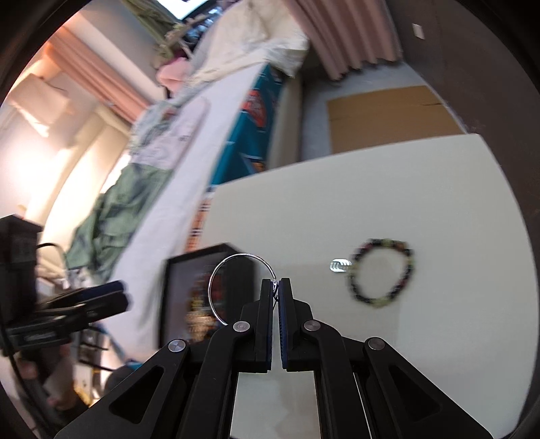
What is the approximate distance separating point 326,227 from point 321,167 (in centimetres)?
9.0

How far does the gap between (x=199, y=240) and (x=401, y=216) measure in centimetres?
28.5

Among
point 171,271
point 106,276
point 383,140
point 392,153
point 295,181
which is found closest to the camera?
point 392,153

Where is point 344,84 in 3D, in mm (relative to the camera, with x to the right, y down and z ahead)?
(483, -997, 1079)

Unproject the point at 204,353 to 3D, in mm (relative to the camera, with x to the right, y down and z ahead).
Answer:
(-26, 45, 66)

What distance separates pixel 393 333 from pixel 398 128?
0.95 m

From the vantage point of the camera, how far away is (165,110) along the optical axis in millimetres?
853

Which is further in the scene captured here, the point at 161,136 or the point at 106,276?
the point at 161,136

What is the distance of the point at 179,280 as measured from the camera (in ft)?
0.81

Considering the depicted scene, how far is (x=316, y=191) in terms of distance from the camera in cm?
25.0

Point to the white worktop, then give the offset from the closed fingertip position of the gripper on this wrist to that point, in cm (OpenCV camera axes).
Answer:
[371,188], offset (11.0, -8.6, 8.4)

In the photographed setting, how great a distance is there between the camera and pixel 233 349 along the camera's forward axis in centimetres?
6.4

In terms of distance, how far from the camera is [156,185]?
0.52m

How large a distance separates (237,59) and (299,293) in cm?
116.6

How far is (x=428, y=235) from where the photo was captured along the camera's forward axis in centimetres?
15.9

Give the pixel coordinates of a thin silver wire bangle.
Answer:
[236,260]

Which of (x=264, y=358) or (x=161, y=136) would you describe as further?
(x=161, y=136)

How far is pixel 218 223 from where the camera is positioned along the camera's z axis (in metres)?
0.32

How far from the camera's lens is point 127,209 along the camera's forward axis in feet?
1.63
